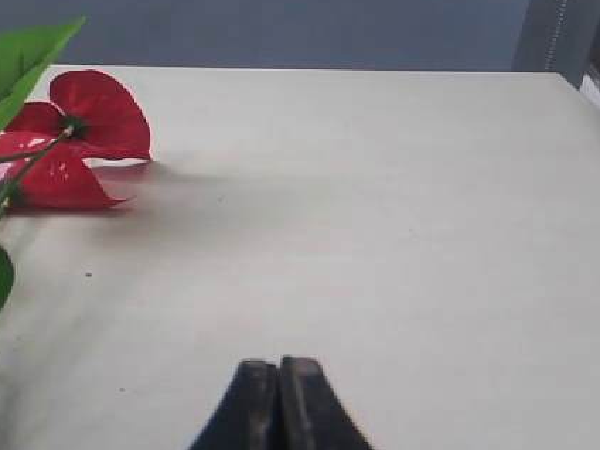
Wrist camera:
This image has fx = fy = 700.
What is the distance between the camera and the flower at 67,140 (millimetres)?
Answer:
about 447 mm
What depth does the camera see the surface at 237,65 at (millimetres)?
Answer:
about 1027 mm
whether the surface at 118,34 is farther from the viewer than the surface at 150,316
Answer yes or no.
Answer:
yes
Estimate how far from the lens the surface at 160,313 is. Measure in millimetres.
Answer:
about 389 mm
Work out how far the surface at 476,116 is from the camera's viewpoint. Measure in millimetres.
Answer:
about 619 mm
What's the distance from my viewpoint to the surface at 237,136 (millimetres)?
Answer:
about 560 mm
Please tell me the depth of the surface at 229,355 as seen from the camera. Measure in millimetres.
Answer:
about 367 mm
